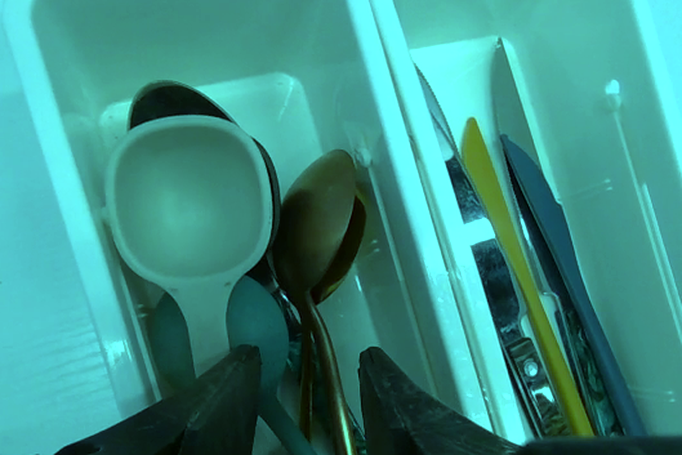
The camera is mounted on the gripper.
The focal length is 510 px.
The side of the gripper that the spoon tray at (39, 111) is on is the left.
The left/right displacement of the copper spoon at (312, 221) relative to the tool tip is 0.2 centimeters right.
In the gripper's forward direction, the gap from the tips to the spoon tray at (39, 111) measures 3.6 centimeters.
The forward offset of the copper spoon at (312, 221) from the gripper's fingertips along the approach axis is 3.2 centimeters.
